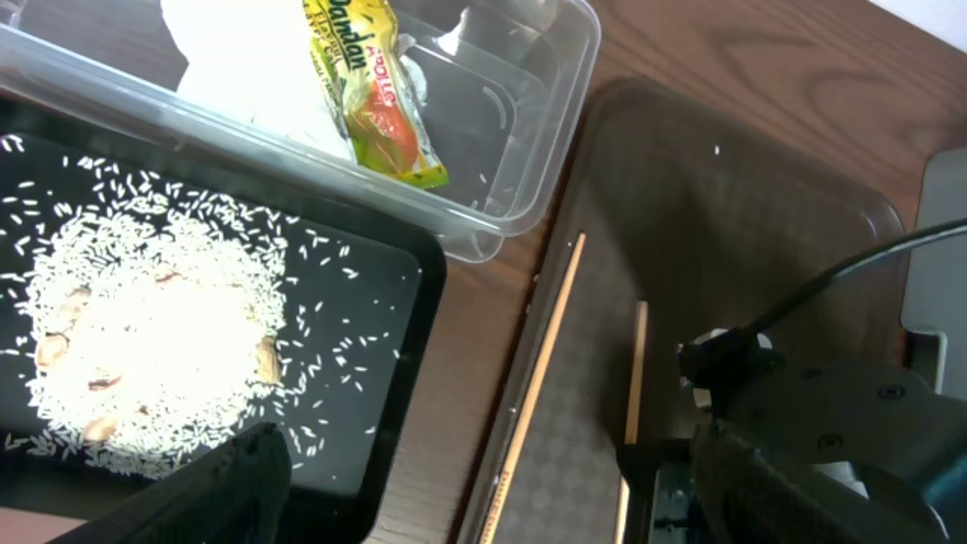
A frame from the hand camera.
- the black tray at x=52, y=485 lateral offset (inches; positive means right): -9
- the black tray at x=52, y=485 observed depth (inches): 10
